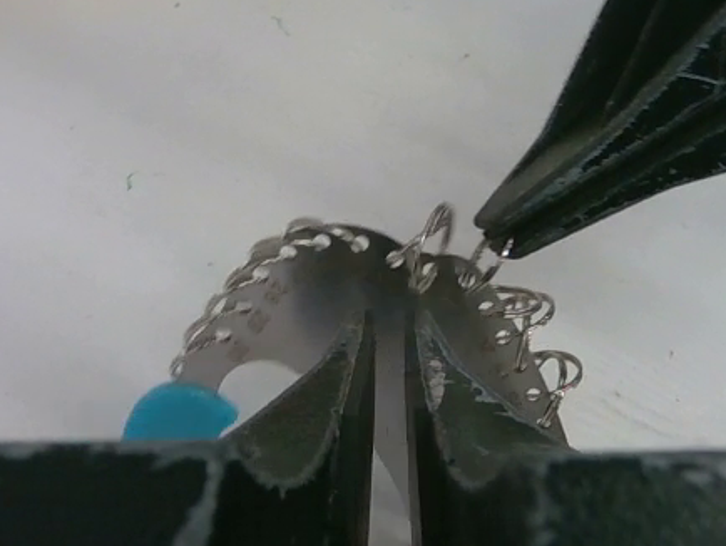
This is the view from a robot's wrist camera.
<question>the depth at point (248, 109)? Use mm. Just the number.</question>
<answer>334</answer>
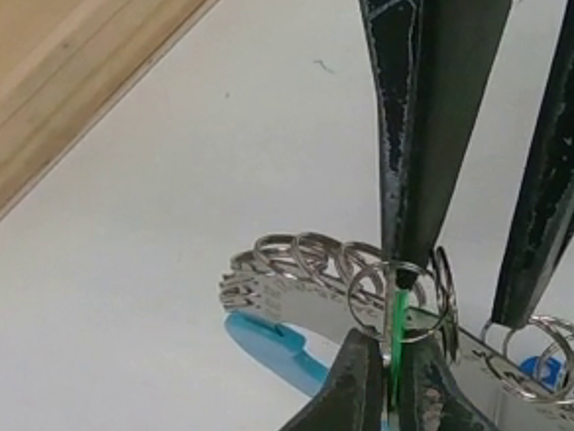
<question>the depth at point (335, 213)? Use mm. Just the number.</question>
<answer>373</answer>
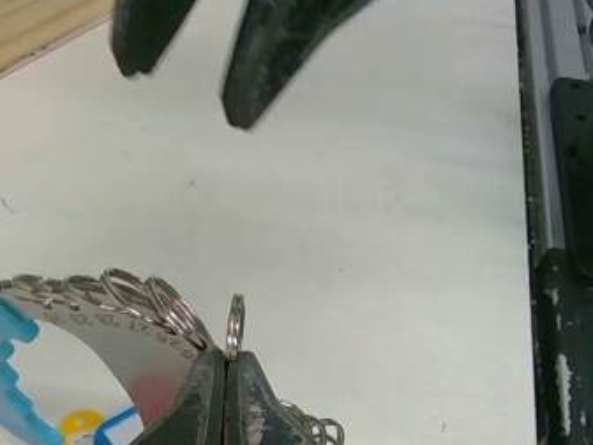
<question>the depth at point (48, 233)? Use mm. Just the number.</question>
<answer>383</answer>
